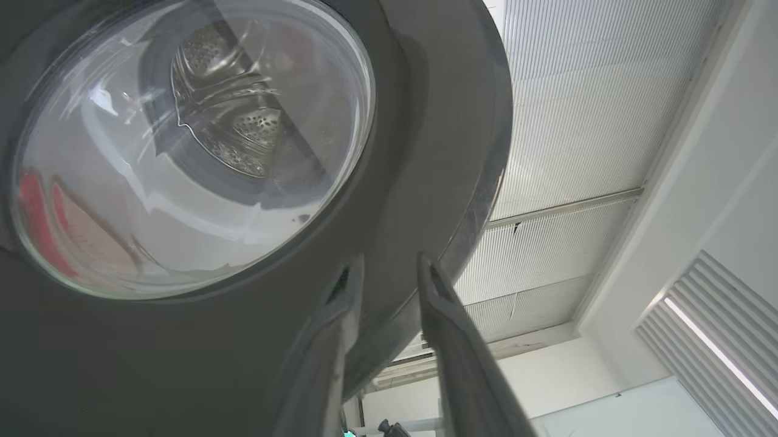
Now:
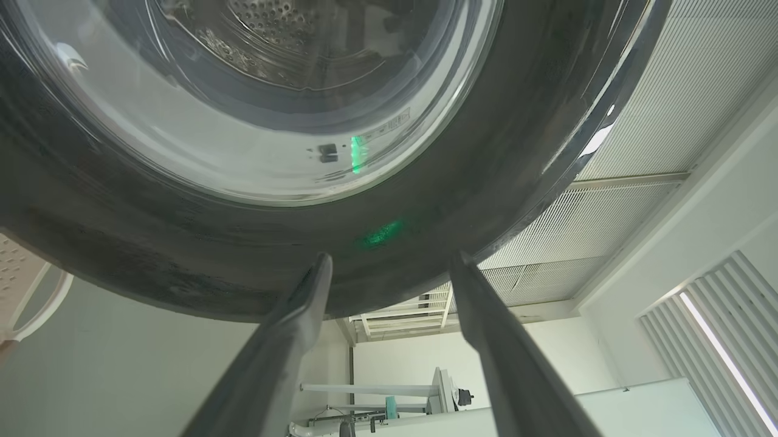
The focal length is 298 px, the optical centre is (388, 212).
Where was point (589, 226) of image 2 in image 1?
[566, 248]
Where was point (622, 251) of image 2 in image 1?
[604, 267]
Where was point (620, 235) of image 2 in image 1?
[598, 252]
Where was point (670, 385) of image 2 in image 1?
[660, 385]
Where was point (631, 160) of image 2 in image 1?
[585, 185]
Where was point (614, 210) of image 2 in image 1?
[584, 230]
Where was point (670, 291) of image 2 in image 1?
[655, 298]
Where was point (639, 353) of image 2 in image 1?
[643, 365]
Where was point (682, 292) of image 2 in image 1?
[666, 298]
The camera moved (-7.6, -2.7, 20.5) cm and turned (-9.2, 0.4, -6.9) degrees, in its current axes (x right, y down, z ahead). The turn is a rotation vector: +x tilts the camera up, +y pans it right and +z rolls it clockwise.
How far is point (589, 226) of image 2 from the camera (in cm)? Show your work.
Same point in image 1: (566, 248)
Lens distortion: small
With the camera's turn undone = (566, 248) rotated by (9.2, -0.4, 6.9) degrees = (558, 221)
Parallax in x = 558 - 589 = -31 px
Pixels from centre = 558 - 388 = 170 px
Depth = (focal length * move right - pixels from centre * move ahead) / parallax = (298 * (-7.6) - 170 * 20.5) / (-31) = (-2264.8 - 3485) / (-31) = -5749.8 / (-31) = 185.5 cm
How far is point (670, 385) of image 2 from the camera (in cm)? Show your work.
Same point in image 1: (660, 385)
Lens distortion: too large to triangulate
Depth ~ 114.7 cm
